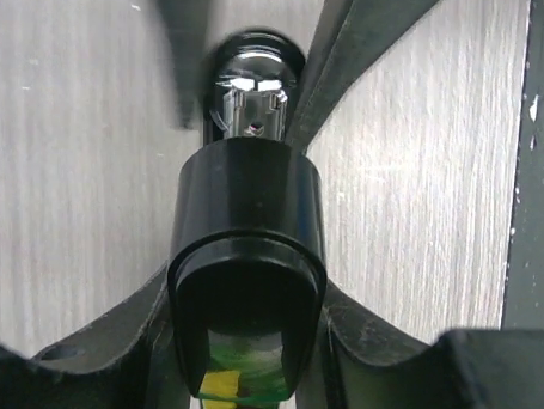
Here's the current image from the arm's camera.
### What's the distance to the spot at (115, 148) from the camera position? Answer in mm. Roughly is fine.
Looks like 361 mm.

### Does the spot at (195, 67) appear closer to the camera than the spot at (459, 139) in this picture? Write 1 for yes and 0 for no.
1

### So how far away from us is the spot at (32, 153) in this picture? Answer in mm. Roughly is fine.
Around 363 mm.

### Give me the depth of the spot at (343, 177). Answer in mm. Roughly is fine.
360 mm or so.

### Looking at this photo, what's the depth of the spot at (535, 134)? Answer in mm. Roughly is fine.
Estimated at 353 mm.

### camera to the spot at (496, 298) distance pls
Answer in mm. Roughly is fine.
Depth: 366 mm.

